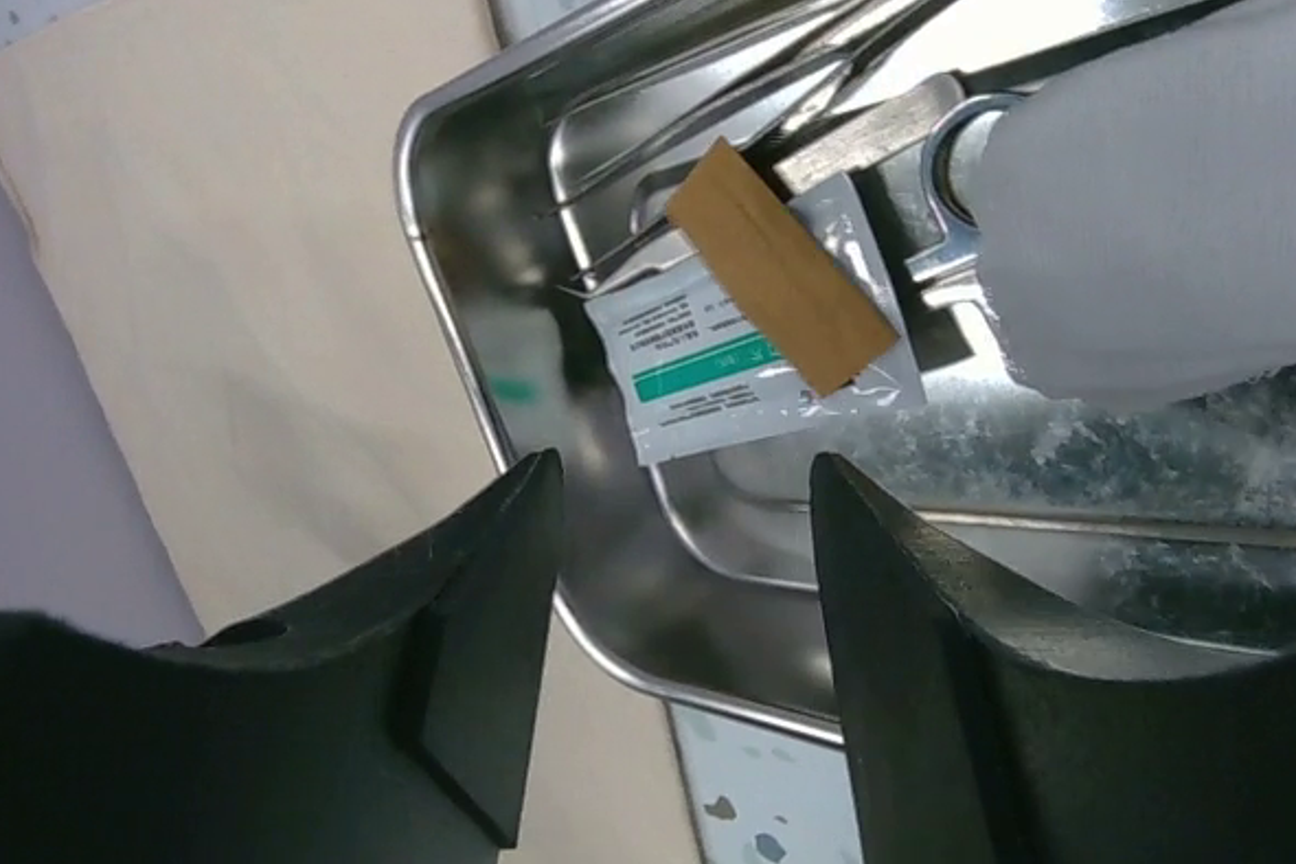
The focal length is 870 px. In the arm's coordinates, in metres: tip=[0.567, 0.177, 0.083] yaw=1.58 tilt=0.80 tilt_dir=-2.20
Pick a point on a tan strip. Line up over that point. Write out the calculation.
Tan strip: at (779, 266)
Spot straight below the gripper: (839, 373)
Error right in the picture: about -0.017 m
Error up in the picture: about 0.021 m
Picture right, in the arm's axes = (cos(yaw), sin(yaw)) = (cos(1.58), sin(1.58)) = (-0.009, 1.000)
Picture up, in the arm's axes = (-sin(yaw), cos(yaw)) = (-1.000, -0.009)
Move = error right * picture right + error up * picture up = -0.017 * (-0.009, 1.000) + 0.021 * (-1.000, -0.009) = (-0.021, -0.017) m
Target = tip + move = (0.567, 0.177) + (-0.021, -0.017) = (0.546, 0.160) m
Length of the move = sqrt((-0.021)^2 + (-0.017)^2) = 0.027 m
Lined up before moving (within 0.02 m)? 0.027 >= 0.02, so no
